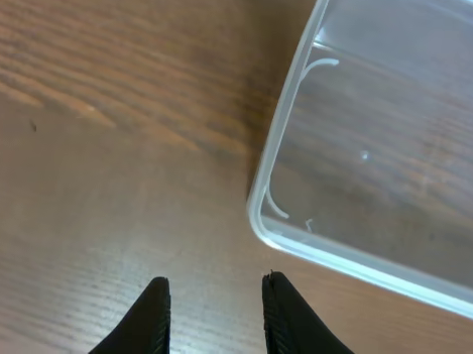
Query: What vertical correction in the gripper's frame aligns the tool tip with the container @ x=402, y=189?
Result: Down: 69 mm
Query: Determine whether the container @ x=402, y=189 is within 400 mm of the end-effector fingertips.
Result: Yes
